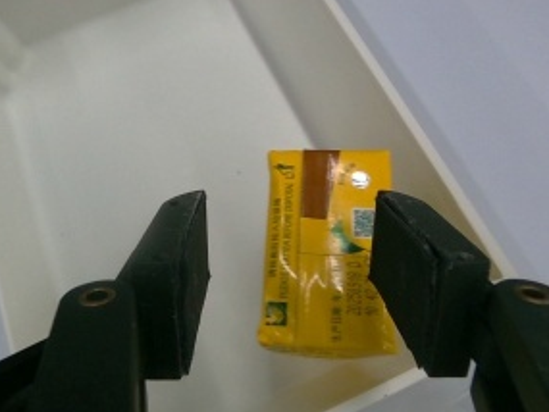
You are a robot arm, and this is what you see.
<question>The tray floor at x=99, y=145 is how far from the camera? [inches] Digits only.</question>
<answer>10.3</answer>
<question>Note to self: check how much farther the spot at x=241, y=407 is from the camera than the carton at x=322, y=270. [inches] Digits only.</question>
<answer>3.1</answer>
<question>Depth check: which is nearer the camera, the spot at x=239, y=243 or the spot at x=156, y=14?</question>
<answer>spot at x=239, y=243</answer>
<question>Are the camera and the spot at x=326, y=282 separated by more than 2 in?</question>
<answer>yes</answer>
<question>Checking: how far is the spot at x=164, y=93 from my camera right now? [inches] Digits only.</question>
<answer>10.7</answer>
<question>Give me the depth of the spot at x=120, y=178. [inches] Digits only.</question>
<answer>10.0</answer>
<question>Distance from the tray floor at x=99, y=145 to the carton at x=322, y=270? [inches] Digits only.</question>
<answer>7.6</answer>
